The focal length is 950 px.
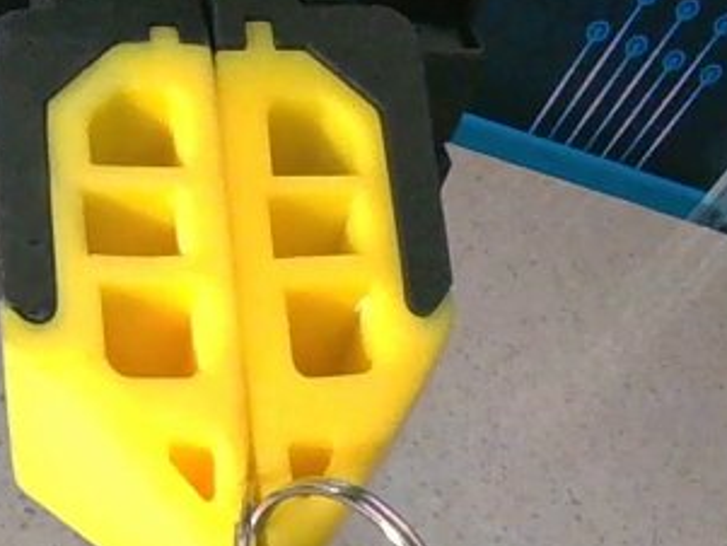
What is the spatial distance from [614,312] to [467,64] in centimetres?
50.2

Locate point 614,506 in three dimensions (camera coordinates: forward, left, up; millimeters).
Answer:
(489, -123, -116)

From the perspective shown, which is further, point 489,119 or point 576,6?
point 489,119

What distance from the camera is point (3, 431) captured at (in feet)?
1.135

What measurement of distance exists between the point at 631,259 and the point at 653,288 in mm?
31

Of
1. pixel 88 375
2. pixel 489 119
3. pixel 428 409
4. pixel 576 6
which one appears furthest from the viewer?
pixel 489 119

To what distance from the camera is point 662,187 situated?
0.861 meters

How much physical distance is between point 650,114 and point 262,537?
782mm

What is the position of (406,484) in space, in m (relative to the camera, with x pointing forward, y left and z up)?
(0.430, -0.019, -0.095)

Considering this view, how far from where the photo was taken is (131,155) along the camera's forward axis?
111 millimetres

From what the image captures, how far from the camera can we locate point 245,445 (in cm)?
9.5

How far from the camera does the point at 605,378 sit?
1.878ft

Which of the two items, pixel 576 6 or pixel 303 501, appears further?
pixel 576 6

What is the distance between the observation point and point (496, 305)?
1.893ft

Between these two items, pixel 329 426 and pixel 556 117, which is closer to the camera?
pixel 329 426

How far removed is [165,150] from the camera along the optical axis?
0.111 meters

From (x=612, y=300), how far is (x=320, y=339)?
563mm

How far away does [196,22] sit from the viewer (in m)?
0.116

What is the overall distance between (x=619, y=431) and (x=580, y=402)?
0.99 inches

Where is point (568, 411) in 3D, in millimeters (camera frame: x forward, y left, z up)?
(530, -109, -75)

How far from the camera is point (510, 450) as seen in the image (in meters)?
0.482

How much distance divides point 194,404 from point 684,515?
0.467 m

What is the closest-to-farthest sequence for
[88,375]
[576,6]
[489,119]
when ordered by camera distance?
1. [88,375]
2. [576,6]
3. [489,119]
